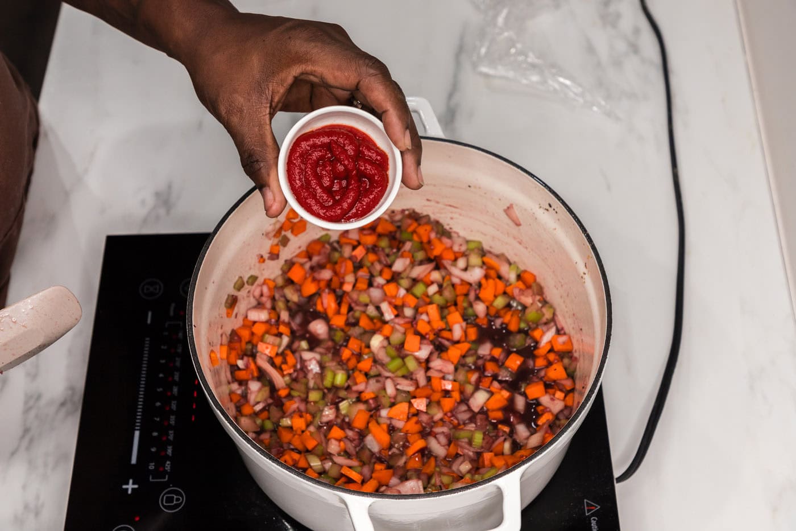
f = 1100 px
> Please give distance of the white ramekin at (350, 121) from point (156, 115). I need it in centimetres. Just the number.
21.1
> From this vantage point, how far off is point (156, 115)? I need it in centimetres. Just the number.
76.3
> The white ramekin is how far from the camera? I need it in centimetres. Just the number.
60.8
